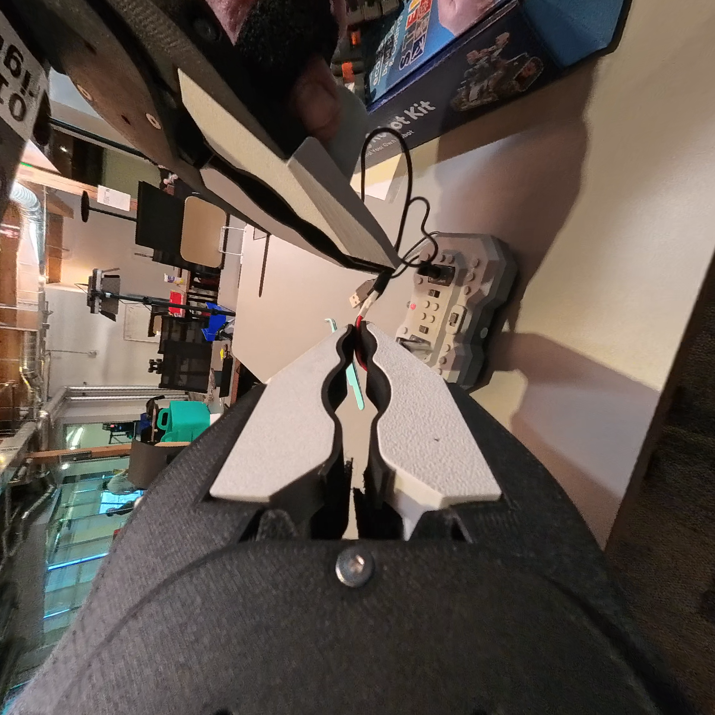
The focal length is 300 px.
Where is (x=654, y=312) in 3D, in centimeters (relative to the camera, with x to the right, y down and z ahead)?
(13.6, -2.0, 13.7)

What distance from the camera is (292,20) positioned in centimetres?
9.7

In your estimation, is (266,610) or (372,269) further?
(372,269)

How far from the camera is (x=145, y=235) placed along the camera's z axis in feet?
4.770

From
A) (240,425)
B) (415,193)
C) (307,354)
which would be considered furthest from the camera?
(415,193)

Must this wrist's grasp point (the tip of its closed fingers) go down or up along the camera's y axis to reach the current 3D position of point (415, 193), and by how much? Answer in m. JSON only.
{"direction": "up", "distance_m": 0.130}

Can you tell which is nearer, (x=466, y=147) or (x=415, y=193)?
(x=466, y=147)

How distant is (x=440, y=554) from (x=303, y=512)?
33 millimetres

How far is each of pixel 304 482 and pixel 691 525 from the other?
3.885 ft

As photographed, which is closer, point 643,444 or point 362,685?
point 362,685

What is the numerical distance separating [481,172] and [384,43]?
0.119m

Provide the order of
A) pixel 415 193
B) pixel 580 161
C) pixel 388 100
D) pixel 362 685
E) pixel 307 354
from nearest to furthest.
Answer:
pixel 362 685, pixel 307 354, pixel 580 161, pixel 388 100, pixel 415 193

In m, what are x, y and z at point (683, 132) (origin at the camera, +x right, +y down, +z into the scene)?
(0.145, -0.100, 0.133)

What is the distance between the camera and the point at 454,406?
8.6 centimetres

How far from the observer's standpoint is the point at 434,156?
25.2cm

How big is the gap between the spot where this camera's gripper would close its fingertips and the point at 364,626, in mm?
121

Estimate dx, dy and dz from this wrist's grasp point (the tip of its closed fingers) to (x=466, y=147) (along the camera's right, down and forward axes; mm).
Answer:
(82, -143, 74)

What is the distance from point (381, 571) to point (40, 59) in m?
0.210

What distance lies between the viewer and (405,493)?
0.067 m

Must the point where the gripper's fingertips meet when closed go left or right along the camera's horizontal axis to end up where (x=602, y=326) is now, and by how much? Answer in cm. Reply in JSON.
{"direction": "right", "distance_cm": 12.5}

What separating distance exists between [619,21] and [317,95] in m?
0.175

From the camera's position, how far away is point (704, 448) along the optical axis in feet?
2.486

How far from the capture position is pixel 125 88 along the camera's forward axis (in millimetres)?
111

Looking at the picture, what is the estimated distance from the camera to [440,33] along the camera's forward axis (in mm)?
175

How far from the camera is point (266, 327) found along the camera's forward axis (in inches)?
22.04

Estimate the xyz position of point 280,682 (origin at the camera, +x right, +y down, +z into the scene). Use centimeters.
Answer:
(-1.0, 4.1, 3.8)

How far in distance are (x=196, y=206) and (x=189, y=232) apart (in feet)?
0.476
